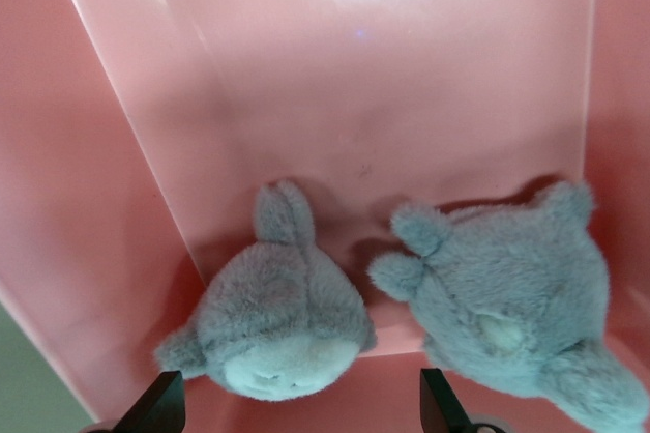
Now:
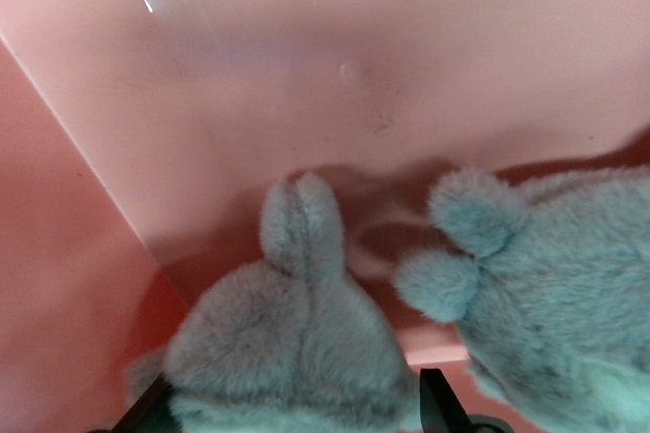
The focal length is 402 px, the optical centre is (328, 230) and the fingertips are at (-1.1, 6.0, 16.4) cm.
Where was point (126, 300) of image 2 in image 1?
[170, 288]
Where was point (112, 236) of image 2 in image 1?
[166, 239]
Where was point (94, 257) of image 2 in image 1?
[154, 253]
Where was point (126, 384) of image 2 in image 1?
[159, 361]
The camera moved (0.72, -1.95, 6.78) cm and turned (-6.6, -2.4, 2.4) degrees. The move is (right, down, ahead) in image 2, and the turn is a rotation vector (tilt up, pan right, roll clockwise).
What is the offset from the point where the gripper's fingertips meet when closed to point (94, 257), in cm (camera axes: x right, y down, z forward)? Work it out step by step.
Same point in image 1: (154, 253)
Lens distortion: small
Without the rotation = (154, 253) rotated by (6.6, 2.4, -2.4) degrees = (174, 213)
Parallax in x = 174 - 94 = 80 px
Pixels from centre = 174 - 328 = -154 px
Depth = (focal length × move right - pixels from centre × move ahead) / parallax = (402 × 0.72 - (-154) × 6.78) / 80 = (289.44 - (-1044.12)) / 80 = 1333.56 / 80 = 16.7 cm
Right of the camera = (x - centre x) × depth / focal length = (94 - 328) × 16.7 / 402 = -9.7 cm
Down from the camera = (y - centre y) × depth / focal length = (257 - 230) × 16.7 / 402 = 1.1 cm
Offset = (right, down, depth) - fingertips = (-9.7, 1.1, 16.7) - (-1.1, 6.0, 16.4) = (-8.6, -4.9, 0.3) cm
Would the fingertips close on that exact spot? no
